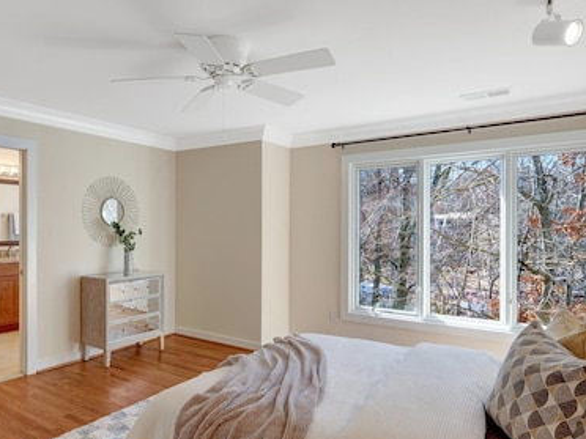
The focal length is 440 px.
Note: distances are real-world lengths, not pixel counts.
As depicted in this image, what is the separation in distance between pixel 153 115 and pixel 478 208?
322cm

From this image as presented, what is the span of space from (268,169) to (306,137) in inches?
24.7

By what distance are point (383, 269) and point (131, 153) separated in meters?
3.04

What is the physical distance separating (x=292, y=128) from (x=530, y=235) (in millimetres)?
2424

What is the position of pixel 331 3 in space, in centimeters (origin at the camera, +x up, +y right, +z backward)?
(103, 16, -220)

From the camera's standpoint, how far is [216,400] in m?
1.83

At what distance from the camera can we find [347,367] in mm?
2431

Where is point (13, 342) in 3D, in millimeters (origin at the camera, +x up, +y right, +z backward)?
(-1416, -3206, -4444)

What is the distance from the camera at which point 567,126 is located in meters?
4.15

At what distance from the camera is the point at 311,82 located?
3339 mm

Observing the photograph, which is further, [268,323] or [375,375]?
[268,323]

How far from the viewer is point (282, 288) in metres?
5.13

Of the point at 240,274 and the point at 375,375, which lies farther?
the point at 240,274

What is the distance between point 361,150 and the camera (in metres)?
4.91

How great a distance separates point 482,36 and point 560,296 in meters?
2.56

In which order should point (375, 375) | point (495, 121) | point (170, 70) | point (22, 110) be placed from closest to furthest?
point (375, 375) → point (170, 70) → point (22, 110) → point (495, 121)

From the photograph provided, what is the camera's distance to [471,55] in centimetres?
300

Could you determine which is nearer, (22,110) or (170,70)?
(170,70)

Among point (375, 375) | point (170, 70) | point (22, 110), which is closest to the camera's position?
point (375, 375)

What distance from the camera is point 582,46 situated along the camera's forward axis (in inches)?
118

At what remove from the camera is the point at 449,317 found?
15.2 feet

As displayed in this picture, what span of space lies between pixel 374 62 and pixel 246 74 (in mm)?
892

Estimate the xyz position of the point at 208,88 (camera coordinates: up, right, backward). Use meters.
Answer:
(0.83, -0.55, -2.74)
